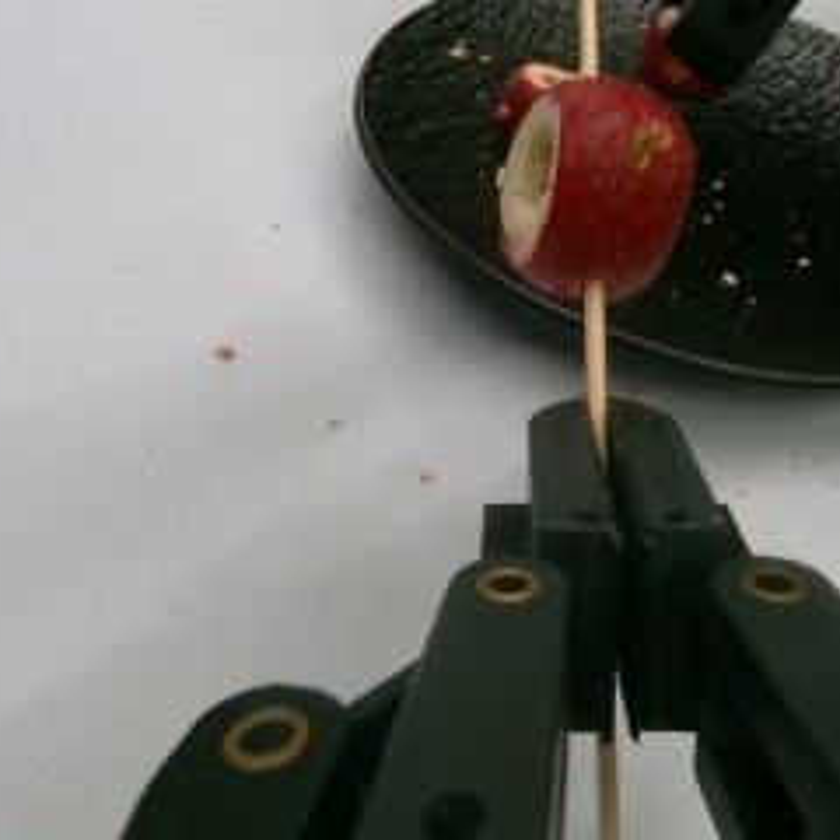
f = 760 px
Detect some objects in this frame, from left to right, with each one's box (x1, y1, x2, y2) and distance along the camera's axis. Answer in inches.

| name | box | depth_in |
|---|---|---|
| red apple piece | [497, 63, 574, 140] | 8.2 |
| red apple piece | [640, 4, 724, 102] | 8.2 |

